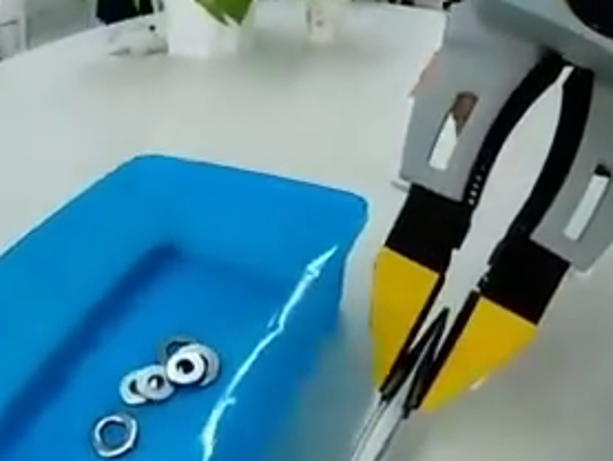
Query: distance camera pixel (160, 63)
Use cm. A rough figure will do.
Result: 63 cm.
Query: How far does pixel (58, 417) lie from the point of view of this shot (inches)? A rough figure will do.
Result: It's 6 in away.
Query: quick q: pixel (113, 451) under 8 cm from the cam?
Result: No
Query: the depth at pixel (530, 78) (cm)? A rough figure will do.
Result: Looks like 13 cm.
